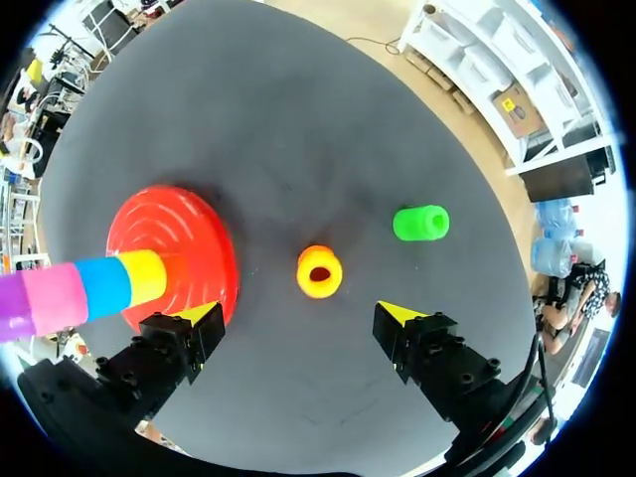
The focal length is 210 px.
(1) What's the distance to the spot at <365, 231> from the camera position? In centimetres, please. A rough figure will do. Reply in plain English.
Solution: Its depth is about 18 centimetres.
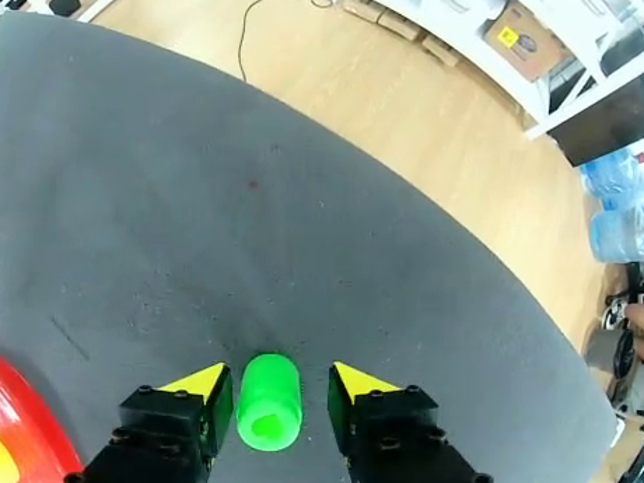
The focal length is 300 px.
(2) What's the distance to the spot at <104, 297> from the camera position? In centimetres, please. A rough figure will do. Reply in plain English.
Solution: Its depth is about 13 centimetres.
